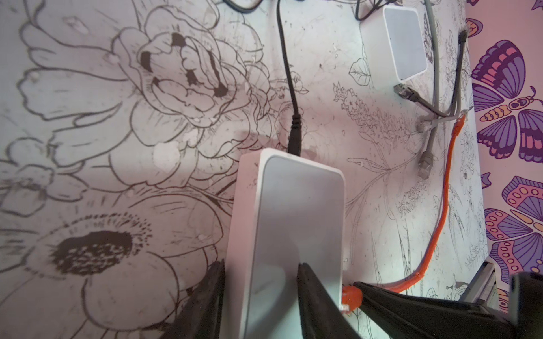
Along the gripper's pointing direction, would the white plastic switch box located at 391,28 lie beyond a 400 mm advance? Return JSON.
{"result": false}
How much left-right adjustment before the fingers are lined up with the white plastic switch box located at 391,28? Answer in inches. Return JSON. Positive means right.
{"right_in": 5.0}
